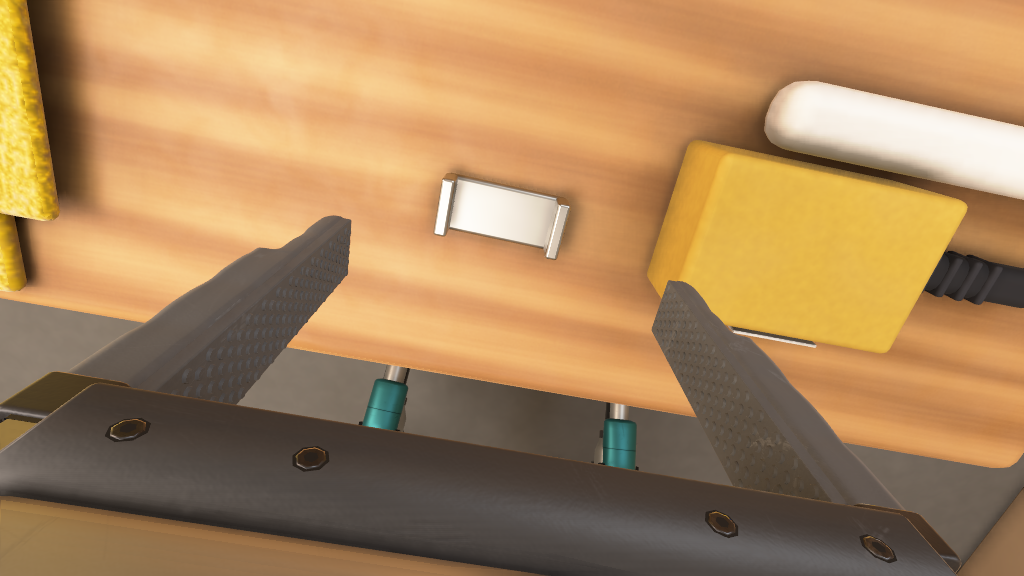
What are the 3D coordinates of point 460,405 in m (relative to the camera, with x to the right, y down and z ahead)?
(-0.126, 0.288, 1.242)

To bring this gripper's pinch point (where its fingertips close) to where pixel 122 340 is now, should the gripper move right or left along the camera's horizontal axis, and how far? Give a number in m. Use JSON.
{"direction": "left", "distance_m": 0.076}

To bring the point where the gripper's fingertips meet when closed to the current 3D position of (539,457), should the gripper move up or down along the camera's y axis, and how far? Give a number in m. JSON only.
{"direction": "down", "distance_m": 0.031}

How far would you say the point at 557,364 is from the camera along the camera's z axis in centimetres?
35.9

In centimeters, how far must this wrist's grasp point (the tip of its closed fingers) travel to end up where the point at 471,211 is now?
11.3

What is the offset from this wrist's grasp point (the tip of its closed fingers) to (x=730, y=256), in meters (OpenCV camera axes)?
(0.115, -0.012, 0.055)

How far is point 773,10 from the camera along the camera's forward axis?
0.272 metres

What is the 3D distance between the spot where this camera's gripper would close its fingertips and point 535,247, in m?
0.115

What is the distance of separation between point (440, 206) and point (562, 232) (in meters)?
0.073

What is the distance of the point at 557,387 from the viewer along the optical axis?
1.205 feet

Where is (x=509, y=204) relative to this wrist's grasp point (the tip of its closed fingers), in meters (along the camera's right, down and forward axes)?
(0.000, -0.046, 0.100)

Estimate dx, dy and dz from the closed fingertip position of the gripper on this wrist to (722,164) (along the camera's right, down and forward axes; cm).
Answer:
(10.4, -5.6, 3.9)

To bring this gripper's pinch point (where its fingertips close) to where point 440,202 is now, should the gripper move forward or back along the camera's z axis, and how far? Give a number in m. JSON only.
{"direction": "forward", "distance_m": 0.084}

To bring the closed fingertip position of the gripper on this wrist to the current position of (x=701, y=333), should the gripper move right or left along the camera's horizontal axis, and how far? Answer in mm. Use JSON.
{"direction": "right", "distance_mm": 64}

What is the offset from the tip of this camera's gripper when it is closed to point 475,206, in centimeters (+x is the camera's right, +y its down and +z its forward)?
(-2.0, -4.5, 10.1)

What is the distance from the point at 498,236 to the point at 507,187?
0.031m

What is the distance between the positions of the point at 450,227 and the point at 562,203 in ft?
0.235

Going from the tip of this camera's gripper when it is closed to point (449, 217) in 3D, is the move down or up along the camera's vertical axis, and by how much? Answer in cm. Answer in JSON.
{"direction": "up", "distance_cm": 3.7}

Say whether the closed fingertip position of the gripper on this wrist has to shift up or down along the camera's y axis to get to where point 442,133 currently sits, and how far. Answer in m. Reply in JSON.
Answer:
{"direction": "up", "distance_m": 0.086}

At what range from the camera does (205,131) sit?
0.299 metres
